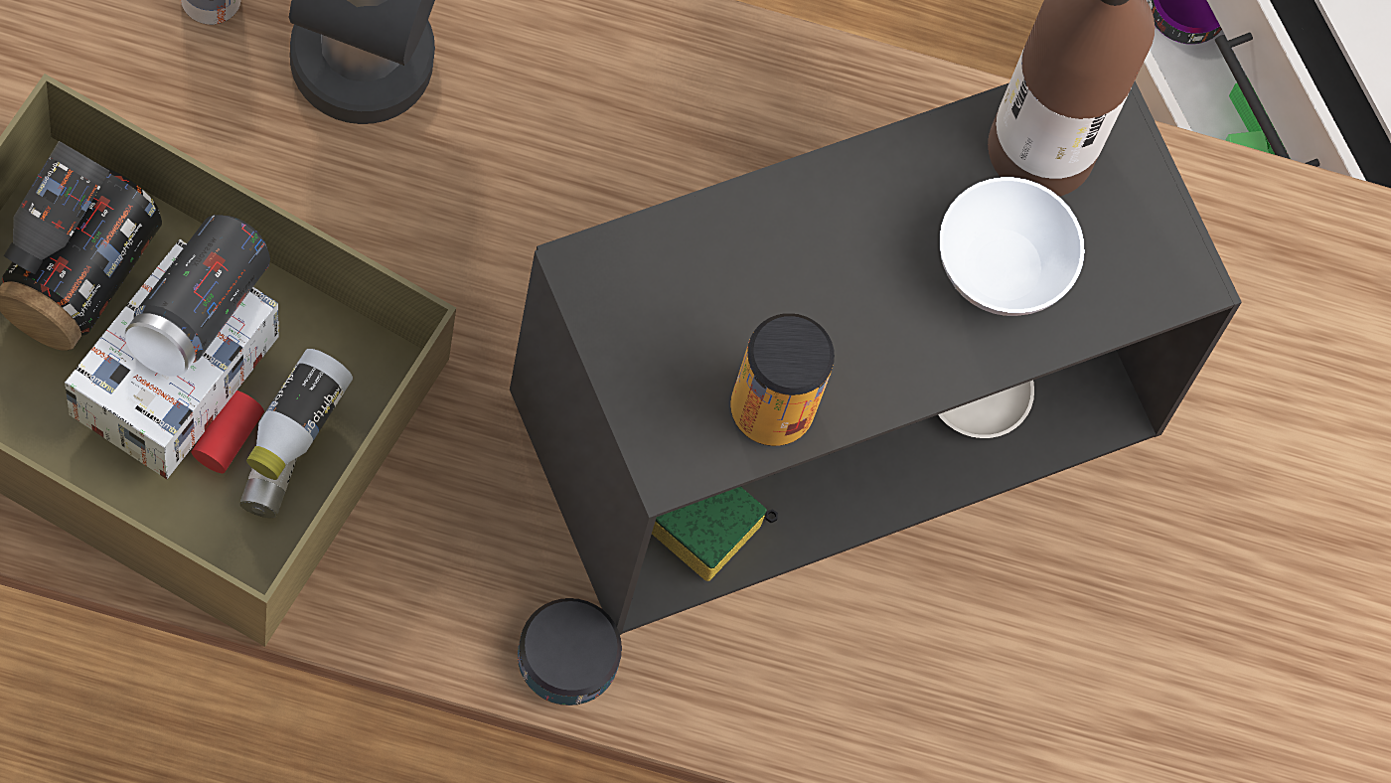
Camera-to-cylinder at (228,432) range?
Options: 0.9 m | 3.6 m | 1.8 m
3.6 m
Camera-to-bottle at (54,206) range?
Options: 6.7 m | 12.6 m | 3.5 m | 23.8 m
3.5 m
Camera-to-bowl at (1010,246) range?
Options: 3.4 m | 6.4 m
3.4 m
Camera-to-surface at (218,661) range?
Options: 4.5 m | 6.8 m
4.5 m
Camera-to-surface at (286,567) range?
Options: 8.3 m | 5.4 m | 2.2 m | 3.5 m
3.5 m
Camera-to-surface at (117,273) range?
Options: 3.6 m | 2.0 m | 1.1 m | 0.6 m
3.6 m
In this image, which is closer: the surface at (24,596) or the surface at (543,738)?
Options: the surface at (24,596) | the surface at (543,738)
the surface at (543,738)
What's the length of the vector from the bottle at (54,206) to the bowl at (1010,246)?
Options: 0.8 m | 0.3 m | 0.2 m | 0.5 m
0.8 m
